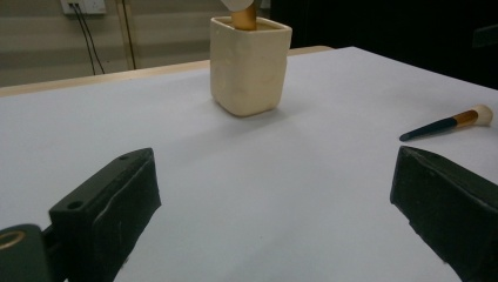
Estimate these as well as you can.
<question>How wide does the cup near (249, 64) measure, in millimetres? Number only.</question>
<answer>96</answer>
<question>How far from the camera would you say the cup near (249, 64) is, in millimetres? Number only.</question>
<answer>289</answer>
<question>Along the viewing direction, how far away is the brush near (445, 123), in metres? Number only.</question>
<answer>0.344</answer>
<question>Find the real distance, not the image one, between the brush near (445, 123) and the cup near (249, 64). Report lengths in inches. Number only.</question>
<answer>11.0</answer>
